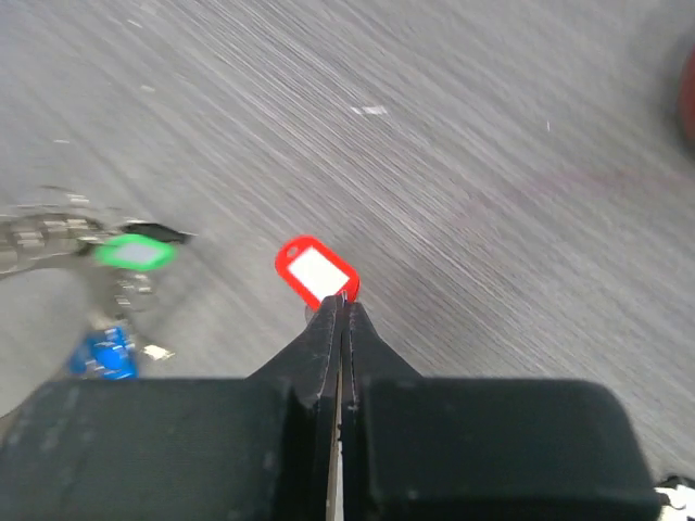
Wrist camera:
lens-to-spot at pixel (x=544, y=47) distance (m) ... 0.271
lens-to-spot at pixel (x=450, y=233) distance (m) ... 0.259
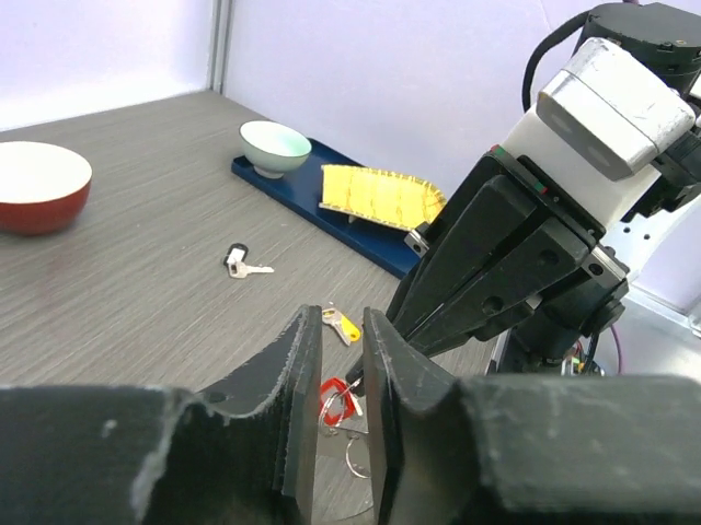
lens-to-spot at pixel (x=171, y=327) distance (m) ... 0.411
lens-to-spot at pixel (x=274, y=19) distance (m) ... 0.804
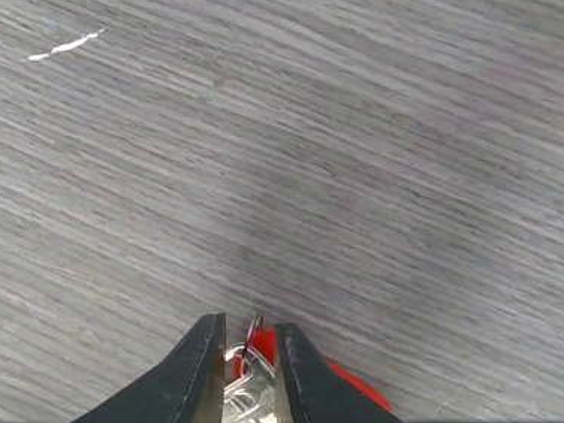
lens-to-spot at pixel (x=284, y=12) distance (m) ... 0.168
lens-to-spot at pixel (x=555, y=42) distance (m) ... 0.161
